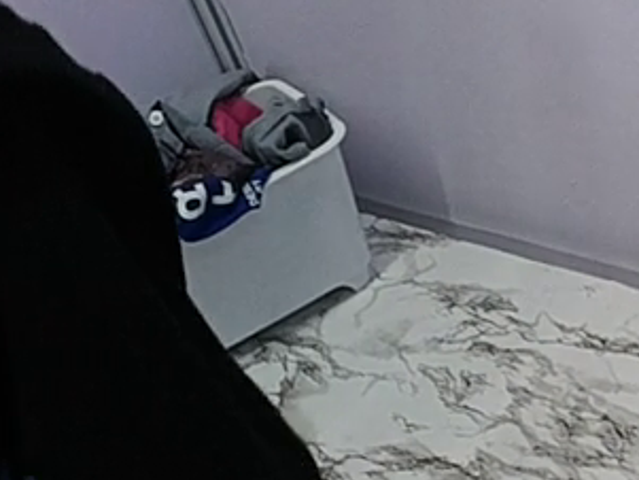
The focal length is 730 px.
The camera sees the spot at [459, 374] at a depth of 59.8 cm.
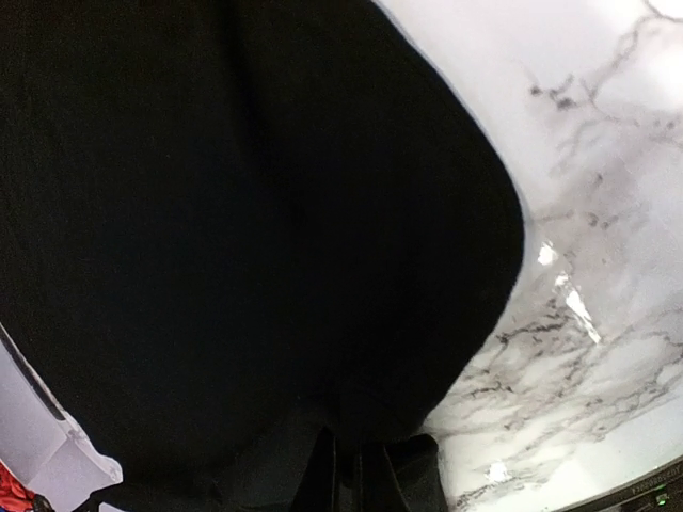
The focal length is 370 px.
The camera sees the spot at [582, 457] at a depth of 14.2 cm.
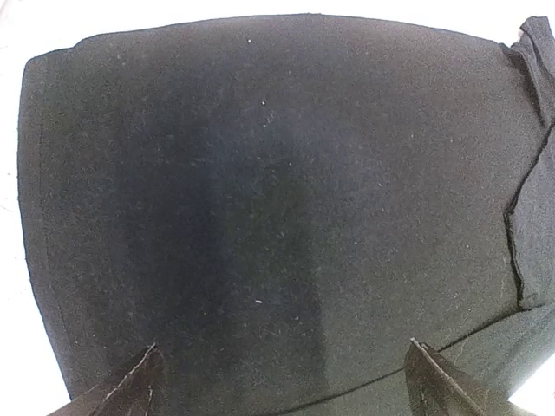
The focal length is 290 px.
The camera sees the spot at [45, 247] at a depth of 14.6 cm.
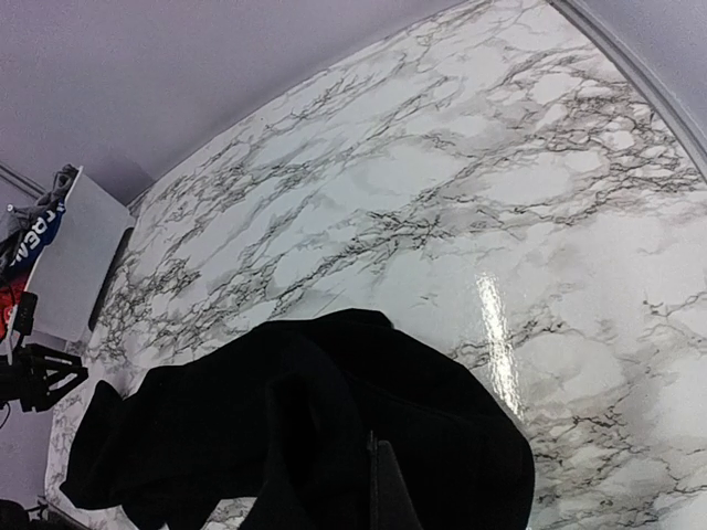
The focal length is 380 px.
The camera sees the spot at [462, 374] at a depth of 24.4 cm.
